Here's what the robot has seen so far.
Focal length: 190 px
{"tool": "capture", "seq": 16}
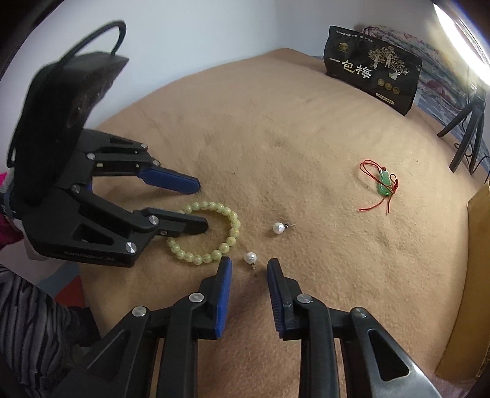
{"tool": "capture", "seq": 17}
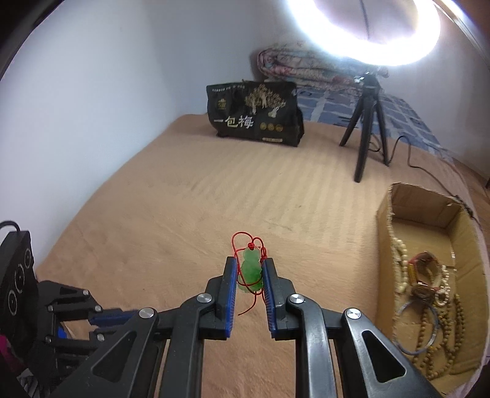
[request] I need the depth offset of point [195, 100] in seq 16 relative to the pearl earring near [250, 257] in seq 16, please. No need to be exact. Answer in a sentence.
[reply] Along the optical axis, point [195, 100] in seq 16 is offset behind the pearl earring near [250, 257] in seq 16 by 15 cm.
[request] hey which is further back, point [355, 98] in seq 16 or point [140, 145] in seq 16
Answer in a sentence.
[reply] Comparing point [140, 145] in seq 16 and point [355, 98] in seq 16, the more distant object is point [355, 98] in seq 16.
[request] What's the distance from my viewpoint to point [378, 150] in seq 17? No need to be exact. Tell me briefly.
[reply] Point [378, 150] in seq 17 is at a depth of 36 cm.
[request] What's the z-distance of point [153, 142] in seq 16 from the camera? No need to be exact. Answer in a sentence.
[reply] Seen from the camera, point [153, 142] in seq 16 lies at a depth of 23 cm.
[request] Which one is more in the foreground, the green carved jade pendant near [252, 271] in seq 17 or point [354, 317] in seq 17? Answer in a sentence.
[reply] Between the green carved jade pendant near [252, 271] in seq 17 and point [354, 317] in seq 17, the one that comes first in depth is point [354, 317] in seq 17.
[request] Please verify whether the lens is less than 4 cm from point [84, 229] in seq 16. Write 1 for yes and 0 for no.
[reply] 0
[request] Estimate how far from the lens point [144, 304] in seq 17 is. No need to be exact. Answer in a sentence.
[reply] The camera is separated from point [144, 304] in seq 17 by 20 cm.
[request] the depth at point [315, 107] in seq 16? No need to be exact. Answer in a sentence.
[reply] Seen from the camera, point [315, 107] in seq 16 lies at a depth of 24 cm.
